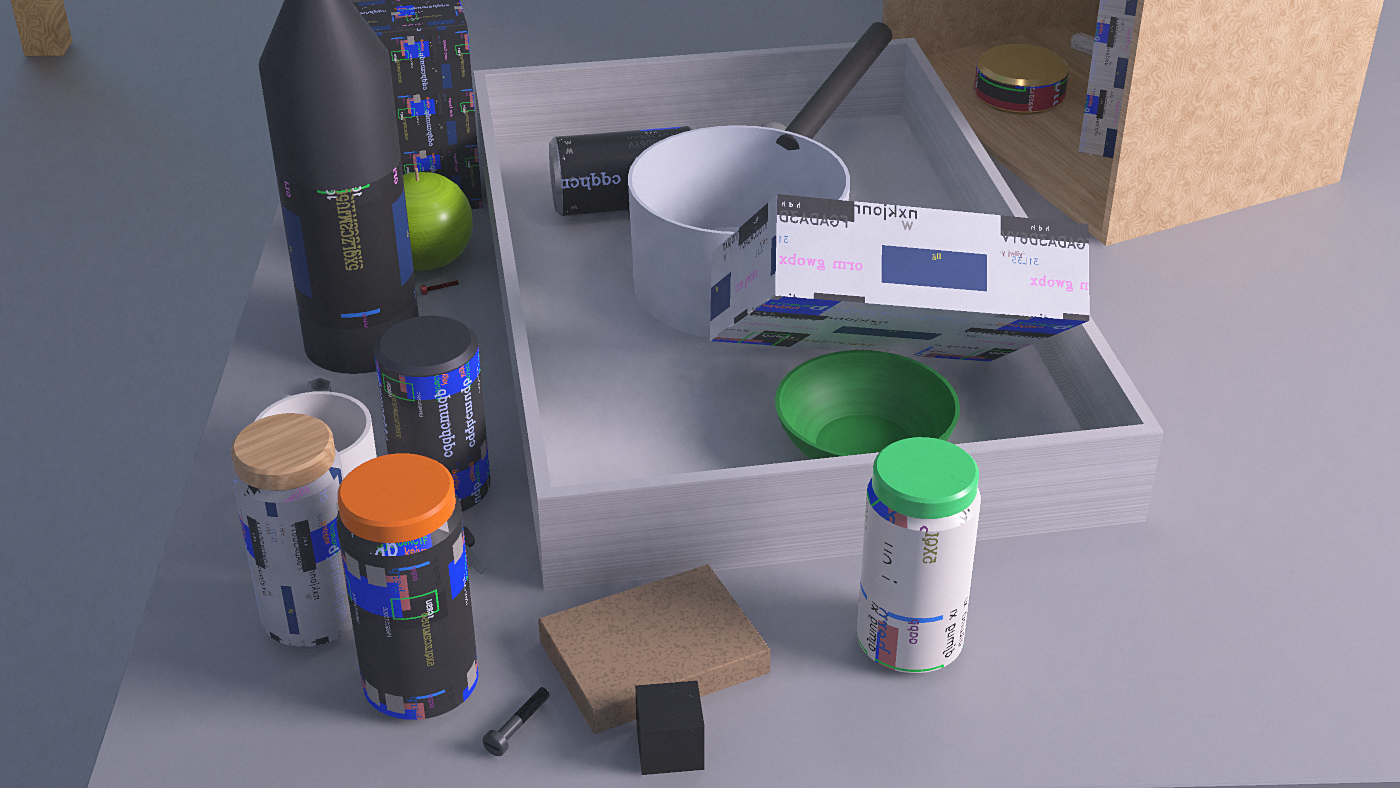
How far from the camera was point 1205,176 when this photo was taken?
1.455m

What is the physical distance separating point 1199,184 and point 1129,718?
591 mm

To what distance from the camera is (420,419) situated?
111.5 cm

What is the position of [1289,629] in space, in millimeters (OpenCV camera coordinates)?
(363, 145, 1080)

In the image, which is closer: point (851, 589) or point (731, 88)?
point (851, 589)

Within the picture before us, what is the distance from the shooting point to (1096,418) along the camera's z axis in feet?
3.966

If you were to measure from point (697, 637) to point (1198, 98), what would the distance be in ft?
2.156

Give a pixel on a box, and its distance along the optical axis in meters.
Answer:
(652, 644), 1.041 meters

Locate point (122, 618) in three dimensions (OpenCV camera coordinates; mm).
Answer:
(-741, 288, 2252)

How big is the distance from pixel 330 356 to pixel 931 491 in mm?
520

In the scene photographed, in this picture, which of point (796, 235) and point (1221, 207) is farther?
point (1221, 207)

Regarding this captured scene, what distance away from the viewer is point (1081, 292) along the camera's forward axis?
45.41 inches

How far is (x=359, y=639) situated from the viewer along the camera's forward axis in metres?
0.993

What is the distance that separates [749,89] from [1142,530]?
619mm

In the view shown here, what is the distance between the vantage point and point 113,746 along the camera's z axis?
100.3cm

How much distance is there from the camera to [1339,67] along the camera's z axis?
1455 millimetres

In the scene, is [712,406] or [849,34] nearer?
[712,406]

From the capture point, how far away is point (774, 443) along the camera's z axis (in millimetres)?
1227
